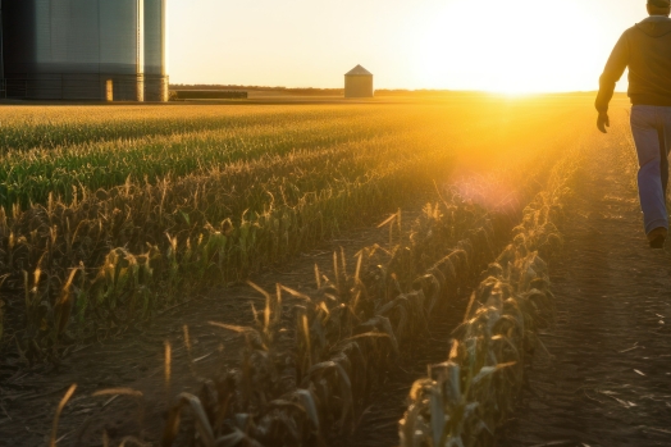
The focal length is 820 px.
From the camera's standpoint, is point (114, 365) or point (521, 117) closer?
point (114, 365)

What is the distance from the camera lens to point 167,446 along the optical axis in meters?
3.36

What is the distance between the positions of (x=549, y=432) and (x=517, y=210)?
27.7ft

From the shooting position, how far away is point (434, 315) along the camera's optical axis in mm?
7122

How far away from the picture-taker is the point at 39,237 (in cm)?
779

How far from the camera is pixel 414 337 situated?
6.43m

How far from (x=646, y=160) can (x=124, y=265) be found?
5.84 meters

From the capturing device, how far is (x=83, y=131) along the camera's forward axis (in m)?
23.5

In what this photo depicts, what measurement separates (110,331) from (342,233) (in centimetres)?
514

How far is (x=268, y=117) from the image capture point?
3910cm

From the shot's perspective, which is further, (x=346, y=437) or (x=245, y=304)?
(x=245, y=304)

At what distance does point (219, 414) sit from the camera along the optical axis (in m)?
3.85

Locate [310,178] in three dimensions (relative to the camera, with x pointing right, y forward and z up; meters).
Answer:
(-0.44, 14.30, 0.79)

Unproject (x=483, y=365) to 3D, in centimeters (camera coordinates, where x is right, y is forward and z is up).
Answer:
(83, 464, -79)

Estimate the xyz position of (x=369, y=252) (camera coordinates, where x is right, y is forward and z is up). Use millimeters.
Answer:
(295, 7166, -253)

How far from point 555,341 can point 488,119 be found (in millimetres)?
40355

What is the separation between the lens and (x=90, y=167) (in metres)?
13.9

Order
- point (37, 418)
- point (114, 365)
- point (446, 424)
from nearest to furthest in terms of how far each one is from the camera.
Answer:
point (446, 424), point (37, 418), point (114, 365)

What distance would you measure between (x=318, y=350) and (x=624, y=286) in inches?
176

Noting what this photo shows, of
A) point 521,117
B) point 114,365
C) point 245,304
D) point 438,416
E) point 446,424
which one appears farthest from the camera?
point 521,117

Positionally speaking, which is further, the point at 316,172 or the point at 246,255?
the point at 316,172

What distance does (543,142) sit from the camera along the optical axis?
2755 centimetres

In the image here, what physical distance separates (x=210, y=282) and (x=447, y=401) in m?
4.59
